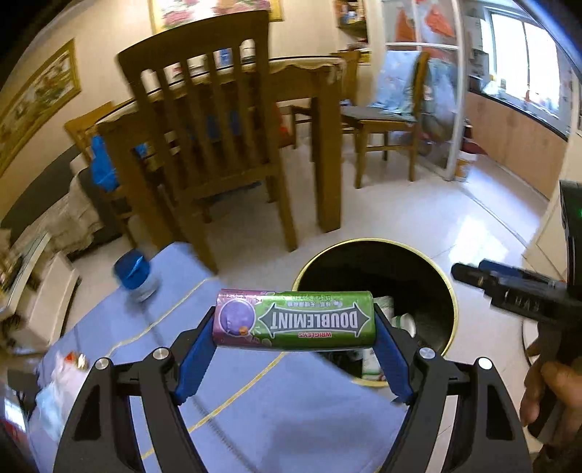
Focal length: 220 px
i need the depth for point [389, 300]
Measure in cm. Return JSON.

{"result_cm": 38.1}

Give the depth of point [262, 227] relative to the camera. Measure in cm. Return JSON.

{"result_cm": 113.1}

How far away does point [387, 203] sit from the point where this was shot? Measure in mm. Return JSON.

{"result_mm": 1165}

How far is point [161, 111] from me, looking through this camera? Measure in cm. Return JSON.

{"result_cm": 46.6}

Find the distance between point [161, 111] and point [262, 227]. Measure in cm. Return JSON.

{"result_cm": 75.5}

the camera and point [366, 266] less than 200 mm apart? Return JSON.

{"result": false}

